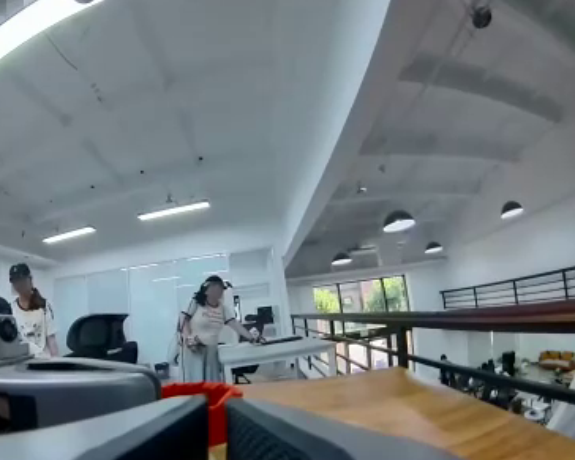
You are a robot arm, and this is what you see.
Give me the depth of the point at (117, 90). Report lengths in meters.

approx. 2.220 meters

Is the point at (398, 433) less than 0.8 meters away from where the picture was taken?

yep

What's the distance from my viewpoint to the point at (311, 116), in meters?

approx. 2.107 meters

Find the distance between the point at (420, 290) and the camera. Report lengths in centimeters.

approx. 589.7 centimeters

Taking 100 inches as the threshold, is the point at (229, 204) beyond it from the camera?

yep

